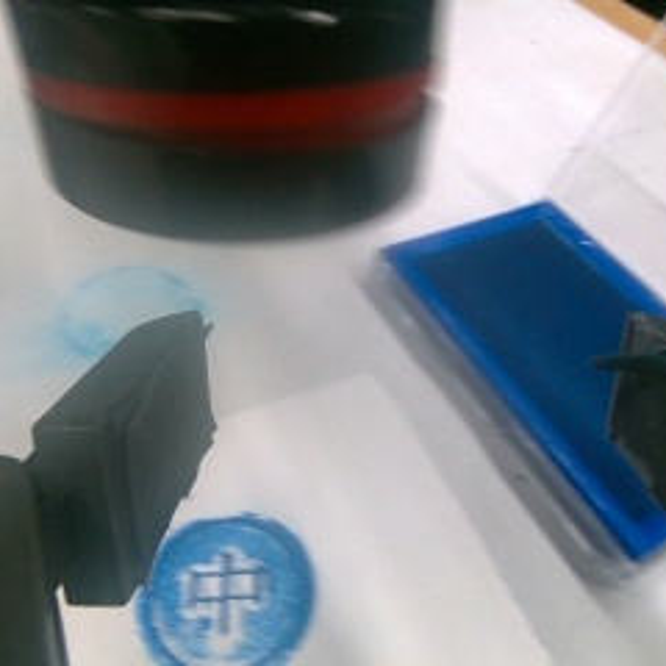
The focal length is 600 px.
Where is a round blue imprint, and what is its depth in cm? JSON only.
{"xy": [129, 295], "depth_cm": 21.9}
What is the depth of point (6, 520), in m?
0.058
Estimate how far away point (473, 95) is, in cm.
34.8
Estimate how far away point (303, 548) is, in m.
0.166
